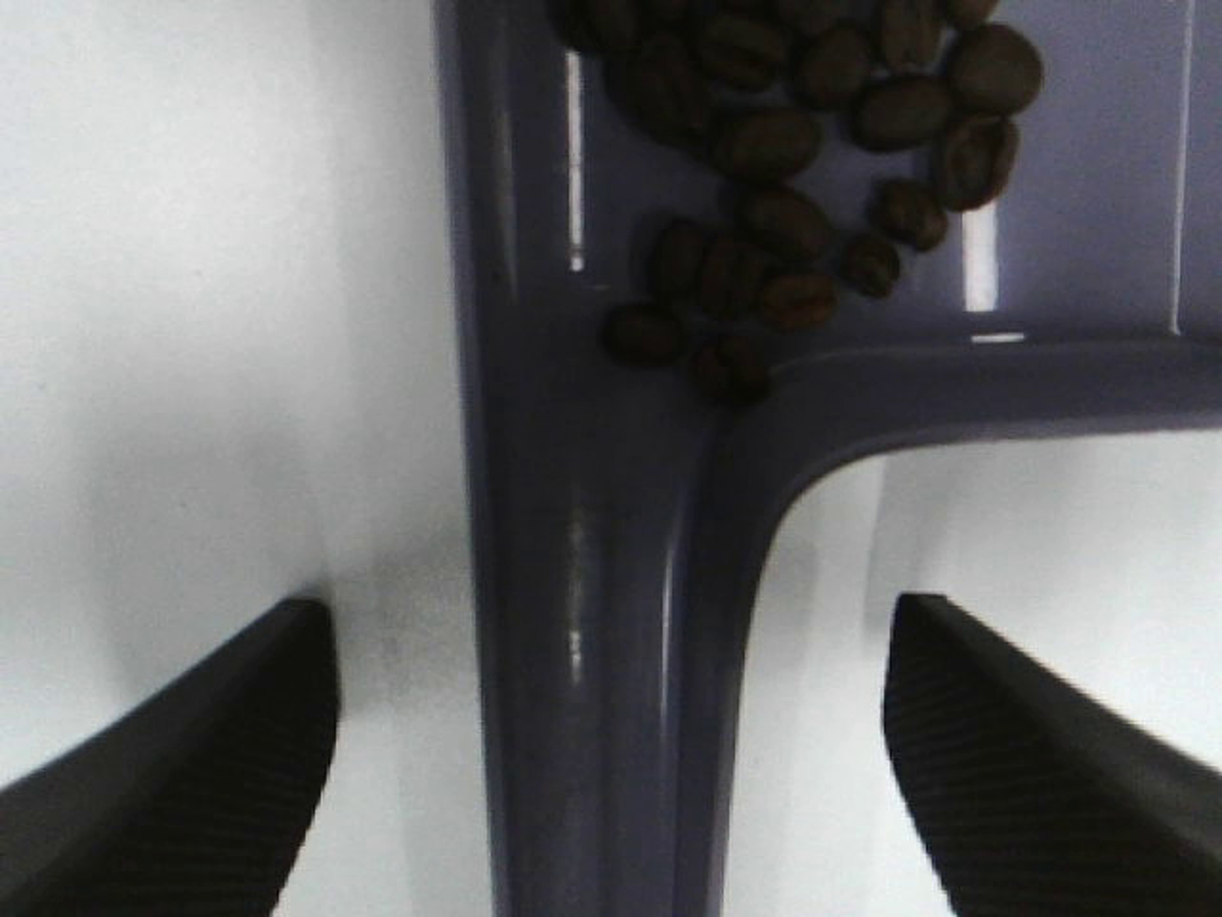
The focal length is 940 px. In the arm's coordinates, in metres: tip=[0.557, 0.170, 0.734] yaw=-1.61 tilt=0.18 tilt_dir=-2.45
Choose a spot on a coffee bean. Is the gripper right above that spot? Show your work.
Coffee bean: pixel (802, 153)
Spot straight below the gripper: (585, 551)
Gap right in the picture ≈ 0.027 m
Gap up in the picture ≈ 0.058 m
Picture right, in the arm's axes = (cos(yaw), sin(yaw)) = (cos(-1.61), sin(-1.61)) = (-0.039, -0.999)
Picture up, in the arm's axes = (-sin(yaw), cos(yaw)) = (0.999, -0.039)
Move = gap right × picture right + gap up × picture up = 0.027 × (-0.039, -0.999) + 0.058 × (0.999, -0.039) = (0.057, -0.029) m
Goal = tip + move = (0.557, 0.170) + (0.057, -0.029) = (0.614, 0.141) m
Length of the move = √(0.057² + (-0.029)²) = 0.064 m
Lined up (within 0.02 m)? 0.064 ≥ 0.02, so no
